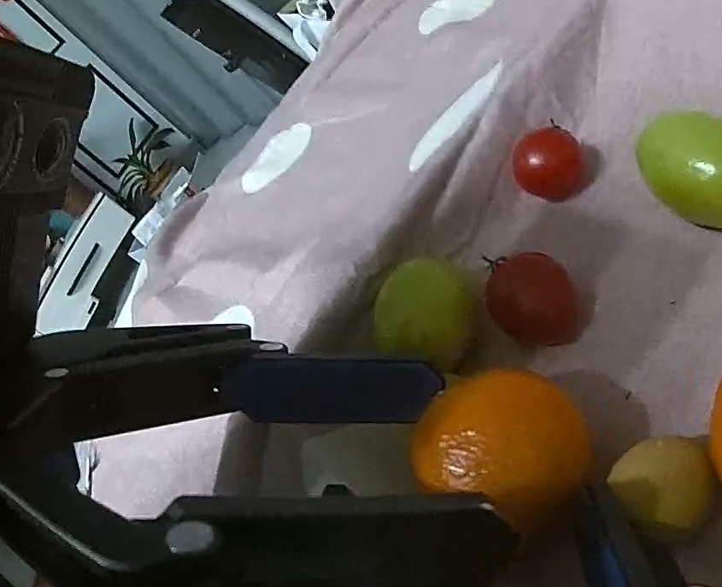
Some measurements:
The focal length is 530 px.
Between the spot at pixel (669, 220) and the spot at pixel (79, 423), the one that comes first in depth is the spot at pixel (79, 423).
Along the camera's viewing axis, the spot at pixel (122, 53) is 196.1 centimetres out.
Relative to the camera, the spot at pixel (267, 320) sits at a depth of 27.1 centimetres.
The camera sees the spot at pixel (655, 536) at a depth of 8.8 centimetres.
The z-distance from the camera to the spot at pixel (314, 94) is 43.2 centimetres.
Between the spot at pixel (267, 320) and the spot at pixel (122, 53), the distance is 225.4 centimetres.
